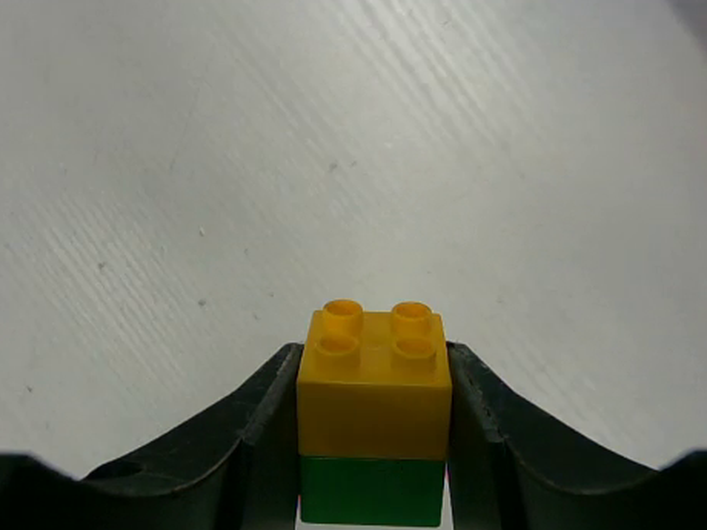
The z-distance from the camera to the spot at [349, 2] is 8.4 inches.
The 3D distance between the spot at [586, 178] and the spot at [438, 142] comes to 2.1 inches.
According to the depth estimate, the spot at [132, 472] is 2.8 inches from the camera.
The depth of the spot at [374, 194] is 8.5 inches.
